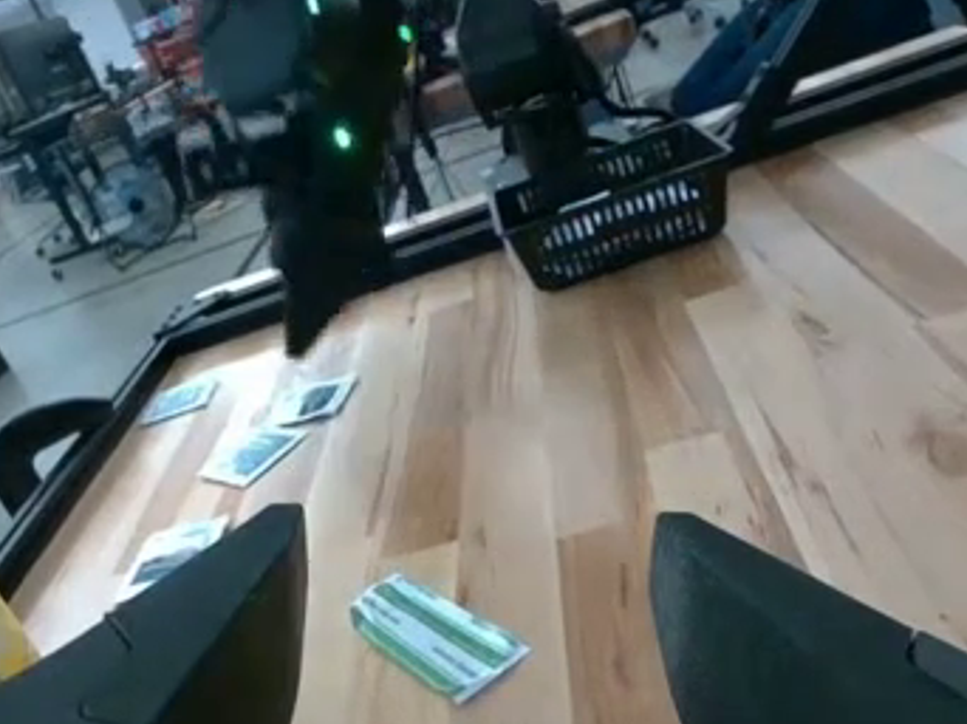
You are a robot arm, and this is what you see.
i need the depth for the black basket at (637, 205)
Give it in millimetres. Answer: 639 millimetres
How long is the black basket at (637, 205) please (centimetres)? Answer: 15.4 centimetres
